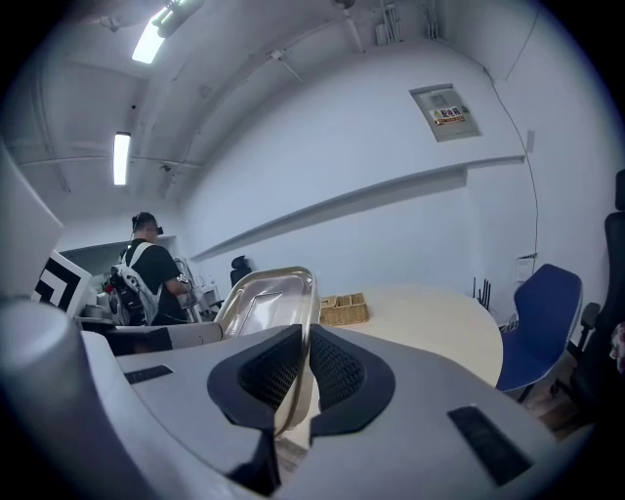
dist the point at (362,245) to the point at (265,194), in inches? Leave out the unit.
44.6
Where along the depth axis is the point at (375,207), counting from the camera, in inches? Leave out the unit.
45.8
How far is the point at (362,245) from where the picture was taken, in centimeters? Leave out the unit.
126.4
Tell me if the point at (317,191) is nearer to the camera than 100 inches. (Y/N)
Y
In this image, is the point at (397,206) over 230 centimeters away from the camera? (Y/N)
N
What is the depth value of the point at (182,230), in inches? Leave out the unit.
107.8
